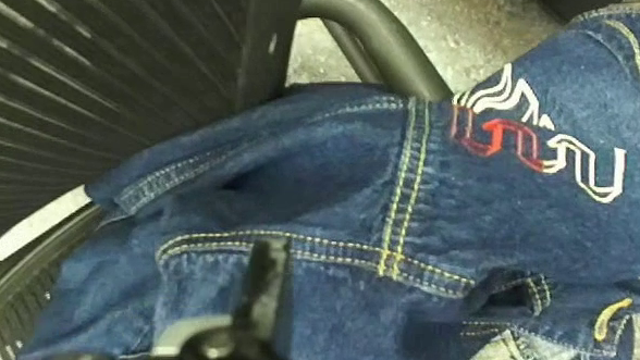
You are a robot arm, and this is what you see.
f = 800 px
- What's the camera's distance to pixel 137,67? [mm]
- around 314 millimetres
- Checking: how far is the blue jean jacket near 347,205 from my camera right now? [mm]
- around 325 millimetres
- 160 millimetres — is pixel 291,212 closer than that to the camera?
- no
